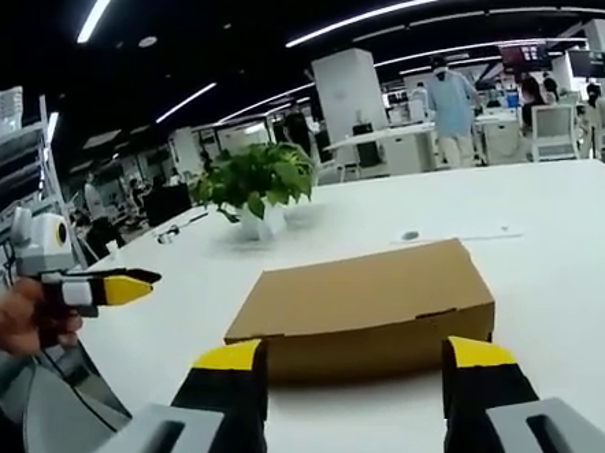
How far into the scene is the box @ (359, 304), counting from the camera?
29.8 cm
hey which is further back, the spot at pixel (414, 96) or the spot at pixel (323, 279)
The spot at pixel (414, 96)
what is distance of the spot at pixel (123, 248) to the camera
150.8 cm
Figure out whether the spot at pixel (115, 257) or the spot at pixel (486, 377) is nearer the camera.
The spot at pixel (486, 377)
